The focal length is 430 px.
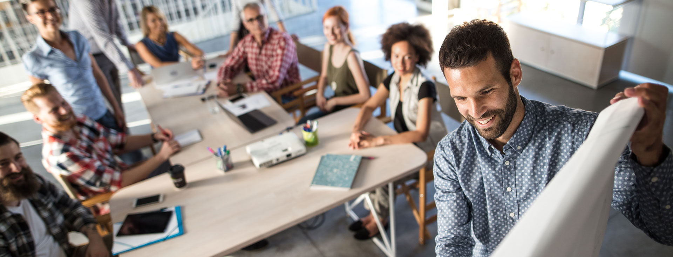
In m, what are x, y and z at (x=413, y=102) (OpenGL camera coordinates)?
(0.46, 0.15, -2.54)

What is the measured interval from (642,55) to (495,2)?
1.73m

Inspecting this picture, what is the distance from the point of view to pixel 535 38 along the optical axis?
4.75 m

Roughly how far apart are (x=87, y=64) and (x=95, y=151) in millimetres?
1076

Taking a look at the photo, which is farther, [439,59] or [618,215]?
[618,215]

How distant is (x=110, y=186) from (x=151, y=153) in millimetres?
1659

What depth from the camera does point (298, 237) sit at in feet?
9.69

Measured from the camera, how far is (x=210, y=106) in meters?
3.14

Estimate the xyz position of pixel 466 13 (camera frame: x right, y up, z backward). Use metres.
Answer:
(1.85, 1.64, -6.07)

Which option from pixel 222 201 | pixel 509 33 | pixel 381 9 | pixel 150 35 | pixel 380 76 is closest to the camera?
pixel 222 201

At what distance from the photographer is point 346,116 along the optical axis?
284 cm

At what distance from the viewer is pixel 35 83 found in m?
3.04

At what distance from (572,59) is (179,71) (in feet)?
12.7

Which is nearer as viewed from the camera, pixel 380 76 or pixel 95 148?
pixel 95 148

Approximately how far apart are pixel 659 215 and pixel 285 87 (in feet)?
9.42

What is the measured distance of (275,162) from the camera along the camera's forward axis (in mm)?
2385

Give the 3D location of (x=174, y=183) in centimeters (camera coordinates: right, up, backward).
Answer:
(-86, -29, -226)

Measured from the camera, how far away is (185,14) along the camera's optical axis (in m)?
7.12

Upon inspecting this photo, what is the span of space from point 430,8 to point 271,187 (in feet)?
18.9

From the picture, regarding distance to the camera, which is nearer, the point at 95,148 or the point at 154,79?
the point at 95,148

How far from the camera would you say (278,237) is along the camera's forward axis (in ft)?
9.72

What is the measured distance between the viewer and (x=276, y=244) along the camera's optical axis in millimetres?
2910

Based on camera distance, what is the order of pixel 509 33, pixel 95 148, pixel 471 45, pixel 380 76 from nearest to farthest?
pixel 471 45, pixel 95 148, pixel 380 76, pixel 509 33
